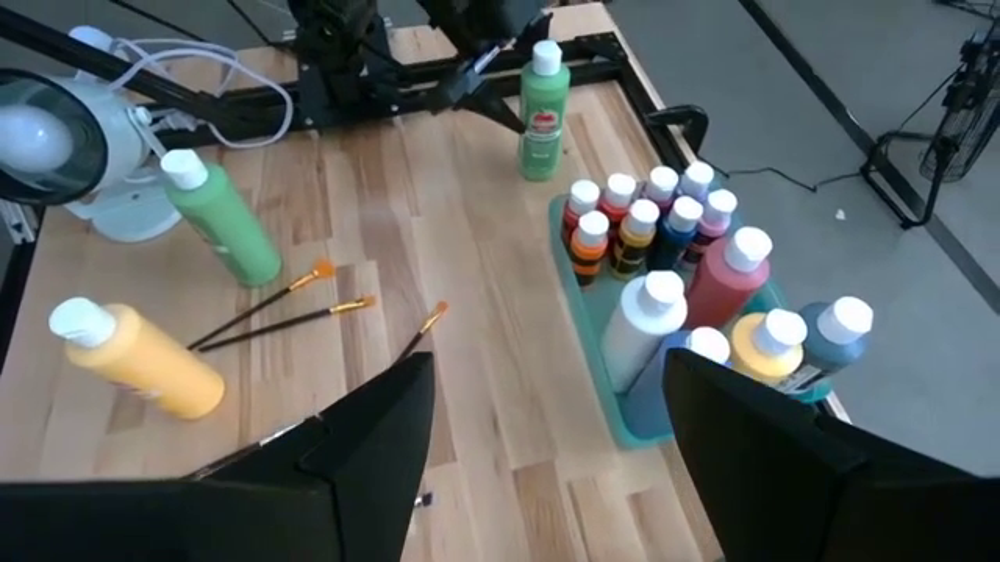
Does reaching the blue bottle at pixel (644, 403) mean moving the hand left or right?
right

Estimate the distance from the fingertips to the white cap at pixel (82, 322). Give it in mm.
approximately 369 mm

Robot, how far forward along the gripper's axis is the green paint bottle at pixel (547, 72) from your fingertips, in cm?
approximately 43.8 cm

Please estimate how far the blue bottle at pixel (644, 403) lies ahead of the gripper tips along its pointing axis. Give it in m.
approximately 0.239 m

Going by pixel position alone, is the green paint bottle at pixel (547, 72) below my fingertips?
no

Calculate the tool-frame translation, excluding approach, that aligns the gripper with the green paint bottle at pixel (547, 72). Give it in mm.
right: 24 mm, then up: 73 mm

